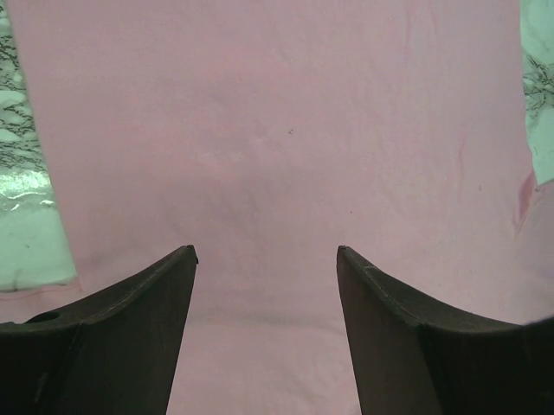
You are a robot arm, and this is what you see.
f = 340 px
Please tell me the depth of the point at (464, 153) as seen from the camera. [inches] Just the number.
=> 13.7
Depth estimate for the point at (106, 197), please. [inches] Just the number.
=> 9.1
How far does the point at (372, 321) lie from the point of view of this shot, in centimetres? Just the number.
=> 9.6
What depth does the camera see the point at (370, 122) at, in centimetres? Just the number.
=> 30.5
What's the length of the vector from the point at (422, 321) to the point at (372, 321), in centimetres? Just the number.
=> 2.7
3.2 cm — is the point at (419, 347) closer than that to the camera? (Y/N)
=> N
